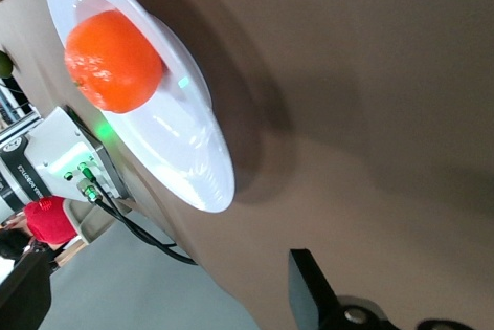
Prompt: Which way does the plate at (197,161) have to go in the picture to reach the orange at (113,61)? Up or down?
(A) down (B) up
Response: B

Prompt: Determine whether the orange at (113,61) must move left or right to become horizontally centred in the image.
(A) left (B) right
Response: B

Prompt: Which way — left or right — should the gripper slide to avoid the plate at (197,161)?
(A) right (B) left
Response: B

